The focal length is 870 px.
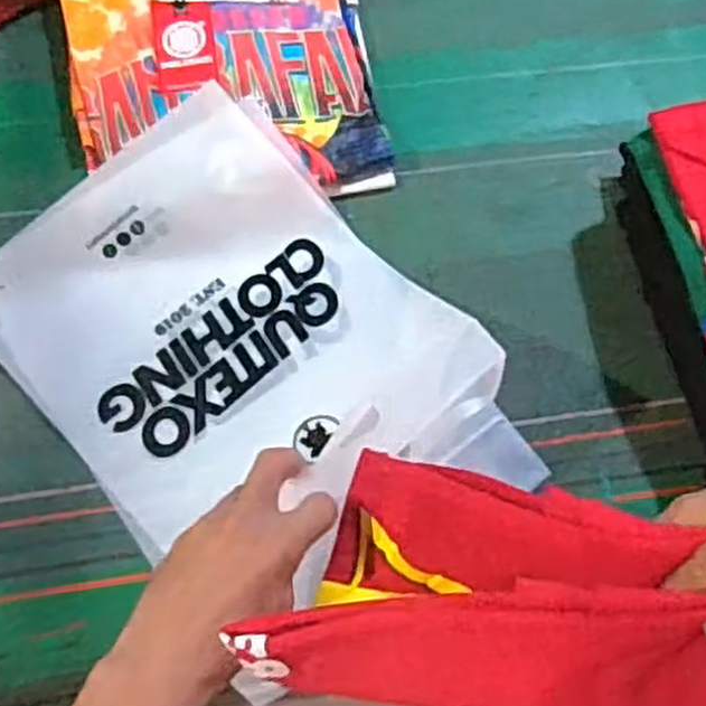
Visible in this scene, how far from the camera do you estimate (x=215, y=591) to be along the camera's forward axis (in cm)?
47.1

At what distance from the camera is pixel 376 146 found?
0.668 metres

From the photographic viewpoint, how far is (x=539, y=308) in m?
0.654

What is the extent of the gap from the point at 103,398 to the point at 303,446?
144mm

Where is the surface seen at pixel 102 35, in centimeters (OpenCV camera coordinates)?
(-20.2, -26.0, 69.7)

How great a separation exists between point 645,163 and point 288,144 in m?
0.264

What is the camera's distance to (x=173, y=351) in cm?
63.5

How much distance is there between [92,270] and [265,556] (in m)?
0.285

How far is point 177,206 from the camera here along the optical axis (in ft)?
2.121

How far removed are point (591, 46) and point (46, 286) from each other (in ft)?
1.598

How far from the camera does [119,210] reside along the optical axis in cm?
64.9

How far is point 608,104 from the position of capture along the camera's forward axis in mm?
713

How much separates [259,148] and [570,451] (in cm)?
31.8

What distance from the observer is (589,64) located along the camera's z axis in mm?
721

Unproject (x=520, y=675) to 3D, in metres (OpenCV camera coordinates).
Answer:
(0.074, 0.138, 0.392)

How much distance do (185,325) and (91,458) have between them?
0.363 ft

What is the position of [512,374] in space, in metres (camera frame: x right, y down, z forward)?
(0.117, 0.013, 0.634)

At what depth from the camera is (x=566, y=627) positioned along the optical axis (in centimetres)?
37.2
